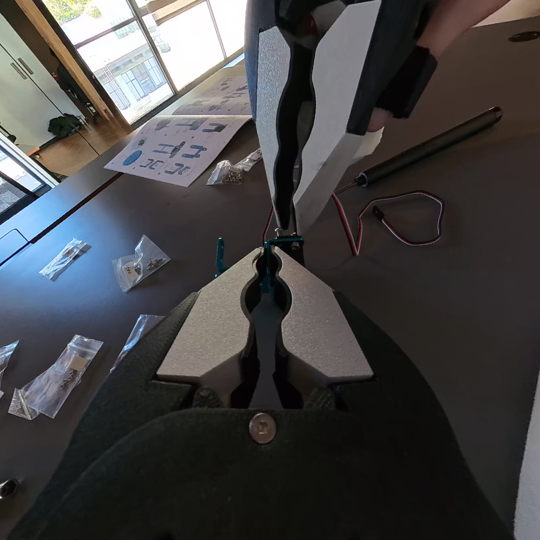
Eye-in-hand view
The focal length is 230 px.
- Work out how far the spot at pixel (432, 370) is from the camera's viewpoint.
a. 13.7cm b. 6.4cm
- a
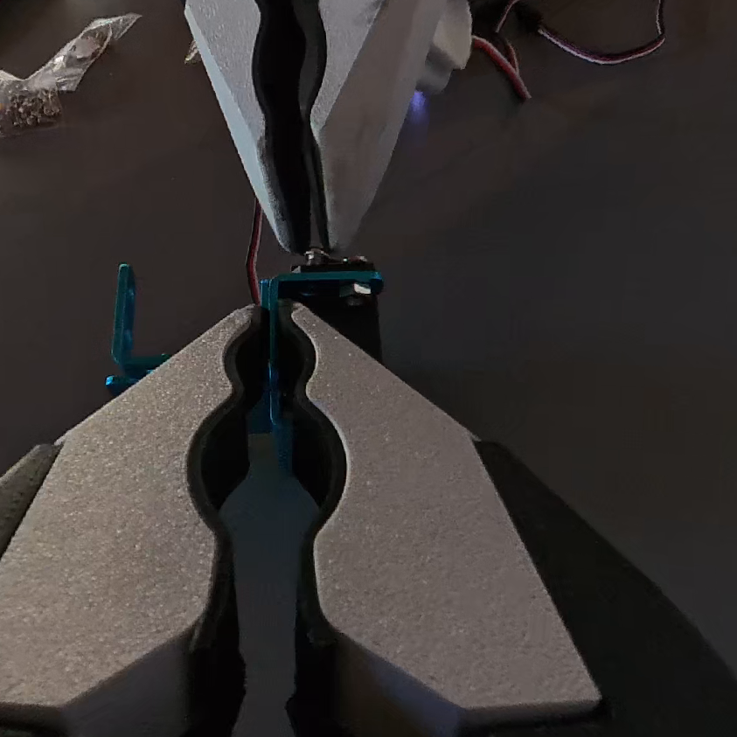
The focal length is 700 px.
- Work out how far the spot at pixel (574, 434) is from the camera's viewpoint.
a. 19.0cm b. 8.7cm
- a
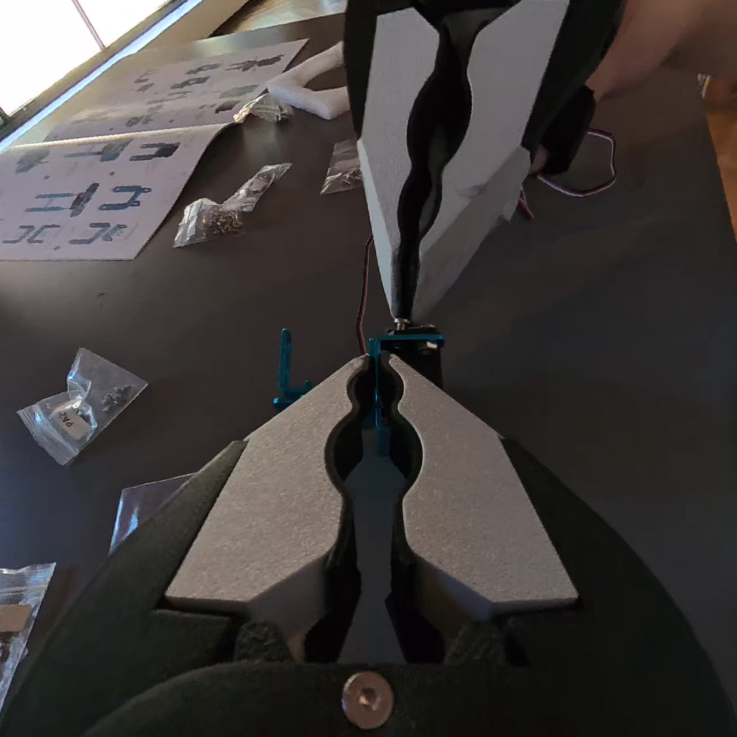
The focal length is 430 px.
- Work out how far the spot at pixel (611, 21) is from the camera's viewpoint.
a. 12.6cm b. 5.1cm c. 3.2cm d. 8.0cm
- a
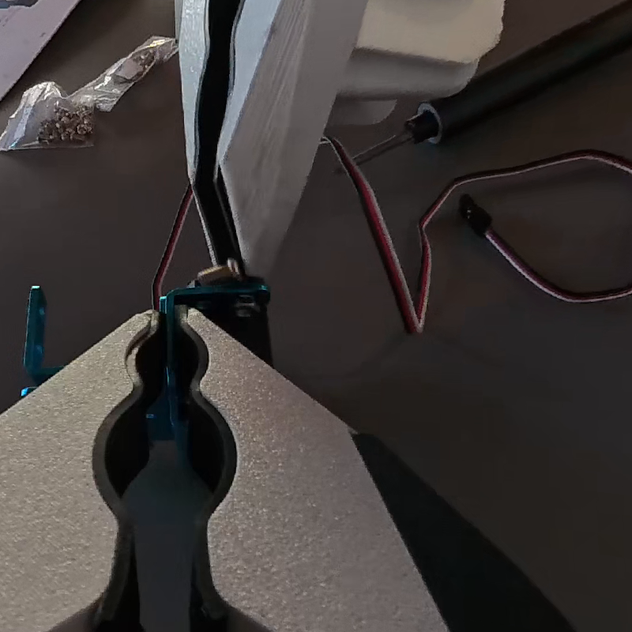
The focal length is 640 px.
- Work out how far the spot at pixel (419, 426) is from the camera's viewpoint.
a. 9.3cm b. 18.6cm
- b
